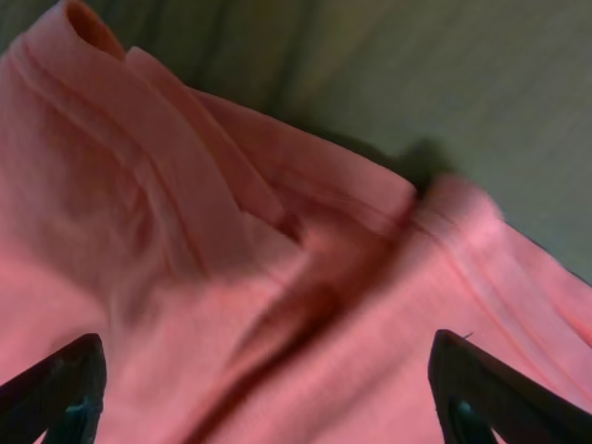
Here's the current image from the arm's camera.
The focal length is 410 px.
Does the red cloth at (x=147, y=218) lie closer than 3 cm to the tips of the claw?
no
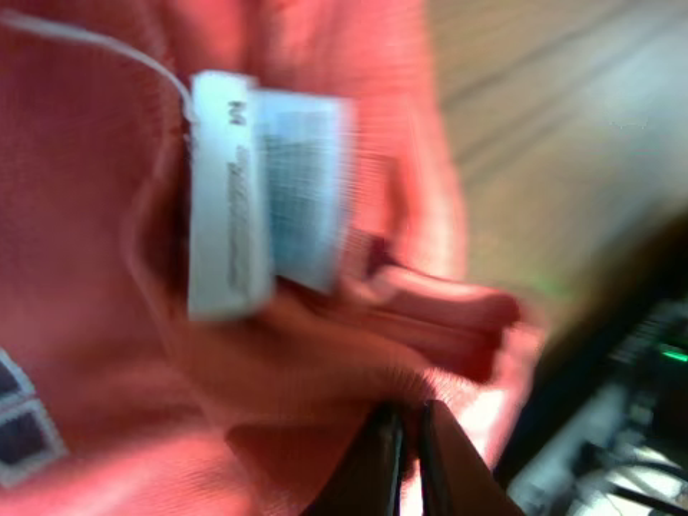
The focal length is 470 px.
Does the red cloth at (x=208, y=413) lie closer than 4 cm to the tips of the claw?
no
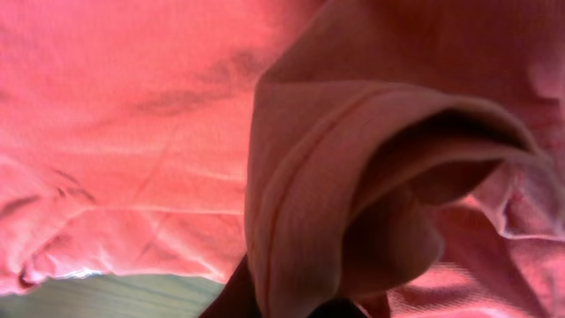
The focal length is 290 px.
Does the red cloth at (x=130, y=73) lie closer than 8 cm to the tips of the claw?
no
